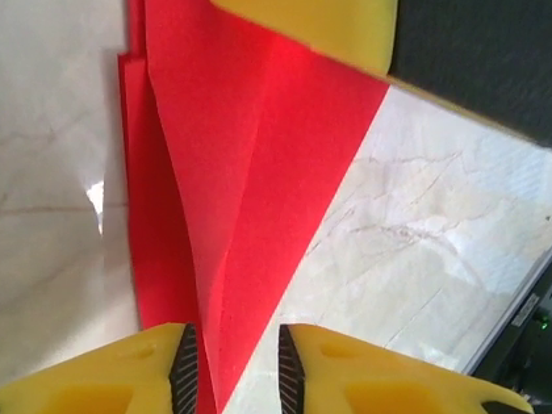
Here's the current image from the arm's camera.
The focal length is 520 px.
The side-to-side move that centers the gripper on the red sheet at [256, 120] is 5 mm to the right.
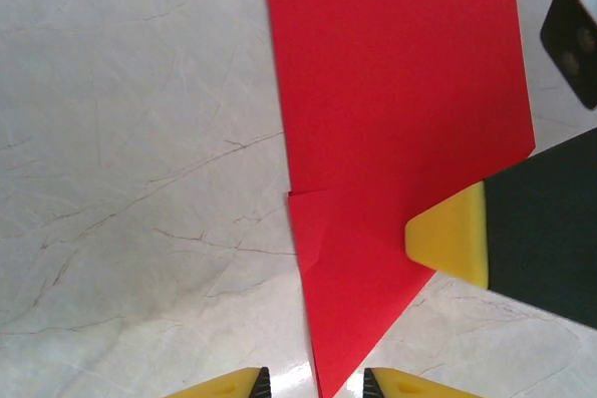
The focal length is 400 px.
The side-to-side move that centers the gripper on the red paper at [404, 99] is 42 mm to the right.
